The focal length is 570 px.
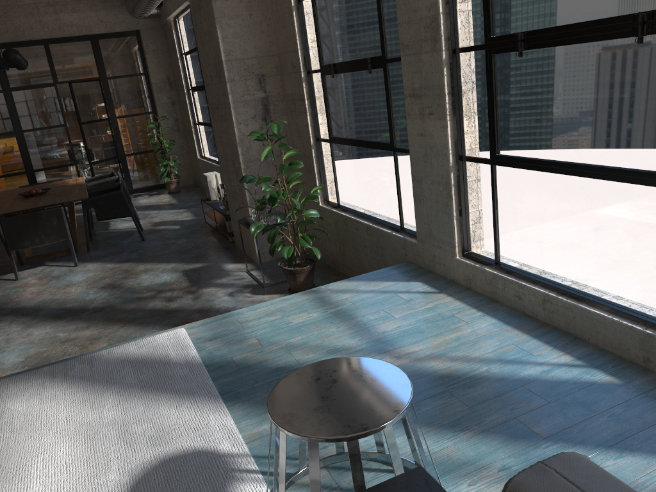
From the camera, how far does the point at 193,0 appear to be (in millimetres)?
6002

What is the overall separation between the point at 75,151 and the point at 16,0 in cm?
460

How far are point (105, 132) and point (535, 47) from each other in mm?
10054

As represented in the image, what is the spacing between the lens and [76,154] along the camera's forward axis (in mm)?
14106

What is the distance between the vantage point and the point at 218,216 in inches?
317

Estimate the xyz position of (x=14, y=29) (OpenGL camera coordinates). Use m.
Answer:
(-5.57, 3.84, -10.08)

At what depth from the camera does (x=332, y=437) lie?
1530mm

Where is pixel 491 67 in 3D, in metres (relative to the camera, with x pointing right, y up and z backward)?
(0.87, 0.96, -3.04)

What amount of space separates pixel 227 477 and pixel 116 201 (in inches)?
240

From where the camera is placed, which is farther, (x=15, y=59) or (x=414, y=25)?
(x=15, y=59)

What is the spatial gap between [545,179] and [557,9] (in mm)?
799

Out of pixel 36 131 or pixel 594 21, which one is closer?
pixel 594 21

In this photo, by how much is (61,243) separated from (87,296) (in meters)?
2.89

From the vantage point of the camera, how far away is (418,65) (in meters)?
3.55

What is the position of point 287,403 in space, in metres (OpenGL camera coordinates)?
(-0.12, -0.48, -1.72)

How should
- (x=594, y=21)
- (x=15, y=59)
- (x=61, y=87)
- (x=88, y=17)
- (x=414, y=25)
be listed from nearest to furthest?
(x=594, y=21) < (x=414, y=25) < (x=15, y=59) < (x=88, y=17) < (x=61, y=87)

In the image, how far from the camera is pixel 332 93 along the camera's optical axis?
16.2 feet

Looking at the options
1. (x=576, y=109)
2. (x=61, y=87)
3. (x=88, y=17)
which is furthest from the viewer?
(x=61, y=87)

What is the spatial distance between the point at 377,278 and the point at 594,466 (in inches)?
116

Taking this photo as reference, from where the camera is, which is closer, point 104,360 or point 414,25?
point 104,360

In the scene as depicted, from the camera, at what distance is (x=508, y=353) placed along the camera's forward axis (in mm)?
2772

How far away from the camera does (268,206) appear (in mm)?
5504

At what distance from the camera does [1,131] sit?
10.5m
